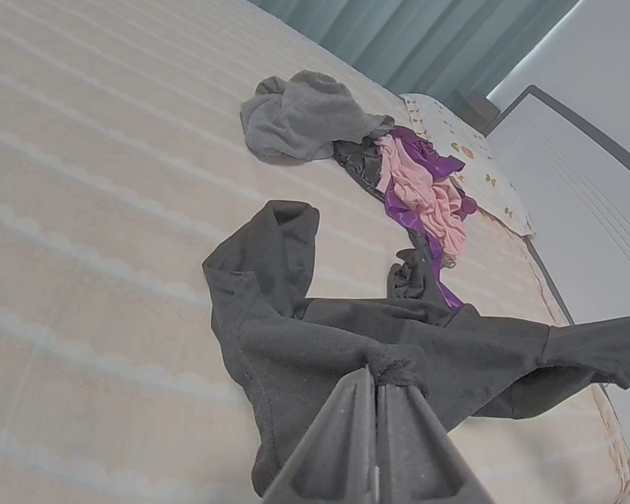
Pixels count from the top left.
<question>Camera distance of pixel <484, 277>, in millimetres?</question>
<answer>Around 584mm.</answer>
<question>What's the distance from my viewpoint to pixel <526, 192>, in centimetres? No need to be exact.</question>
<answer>About 95cm.</answer>
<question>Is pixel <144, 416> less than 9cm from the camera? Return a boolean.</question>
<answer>False</answer>
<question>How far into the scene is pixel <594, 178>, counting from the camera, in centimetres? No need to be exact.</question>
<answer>About 70cm from the camera.</answer>
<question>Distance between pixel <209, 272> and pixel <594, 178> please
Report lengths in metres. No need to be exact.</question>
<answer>About 1.06m apart.</answer>
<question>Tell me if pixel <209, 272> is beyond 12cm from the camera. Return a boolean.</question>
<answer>True</answer>
